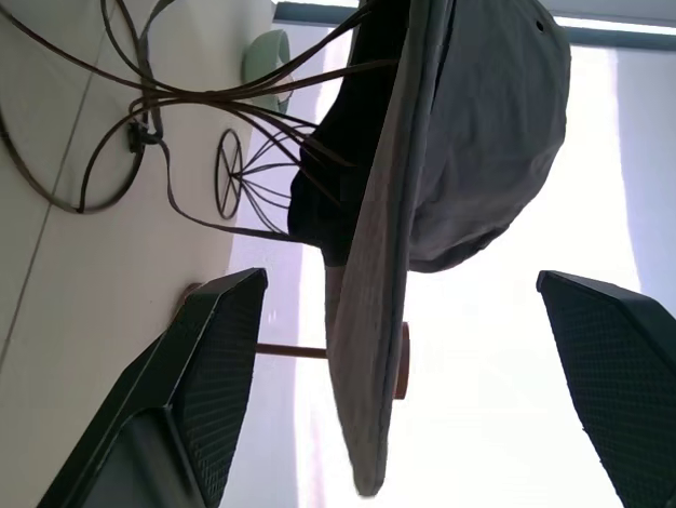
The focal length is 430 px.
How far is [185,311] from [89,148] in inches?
10.67

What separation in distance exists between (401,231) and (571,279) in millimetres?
38

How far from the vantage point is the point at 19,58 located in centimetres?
22.6

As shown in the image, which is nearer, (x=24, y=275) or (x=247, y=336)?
(x=247, y=336)

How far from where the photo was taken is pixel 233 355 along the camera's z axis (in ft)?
0.261

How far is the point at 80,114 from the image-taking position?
27.6cm

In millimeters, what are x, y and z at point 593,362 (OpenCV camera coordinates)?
(49, 21, 82)

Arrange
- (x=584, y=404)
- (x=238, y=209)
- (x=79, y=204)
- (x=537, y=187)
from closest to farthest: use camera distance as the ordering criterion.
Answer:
(x=584, y=404) < (x=537, y=187) < (x=79, y=204) < (x=238, y=209)

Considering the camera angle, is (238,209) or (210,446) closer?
(210,446)

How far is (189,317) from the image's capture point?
0.072 m

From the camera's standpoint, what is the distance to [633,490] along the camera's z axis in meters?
0.070

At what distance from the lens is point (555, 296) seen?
9.8cm

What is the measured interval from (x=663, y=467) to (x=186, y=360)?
0.078 meters

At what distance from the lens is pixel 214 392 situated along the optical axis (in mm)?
70

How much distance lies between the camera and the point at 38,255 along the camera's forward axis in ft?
0.833

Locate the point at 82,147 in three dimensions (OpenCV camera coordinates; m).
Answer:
(-0.171, -0.071, 0.281)

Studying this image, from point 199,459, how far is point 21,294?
0.239m

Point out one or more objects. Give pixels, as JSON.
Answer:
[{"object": "wooden pole", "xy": [292, 351]}, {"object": "cage wires", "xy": [158, 114]}]
